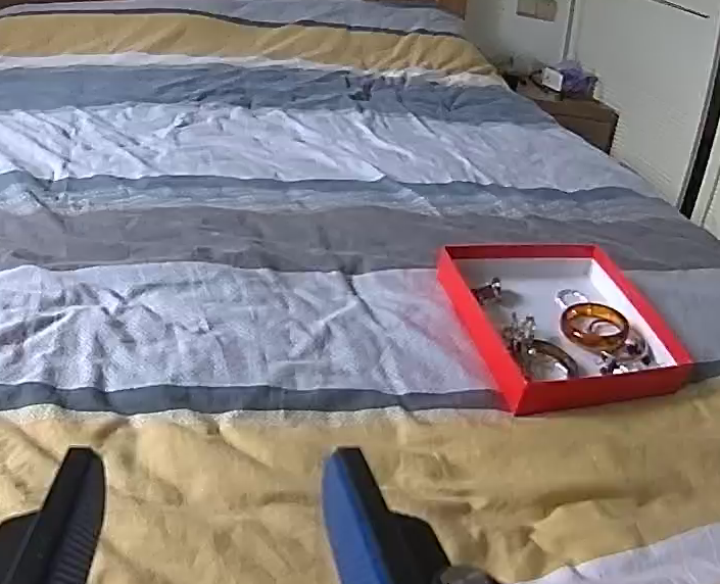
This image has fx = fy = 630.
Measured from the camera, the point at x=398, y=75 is 1520 mm away.
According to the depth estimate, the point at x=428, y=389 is 522 mm from the camera.
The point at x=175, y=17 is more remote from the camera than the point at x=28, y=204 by 795 mm.
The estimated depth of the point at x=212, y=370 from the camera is 490 mm.
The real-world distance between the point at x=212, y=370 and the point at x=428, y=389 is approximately 179 mm.
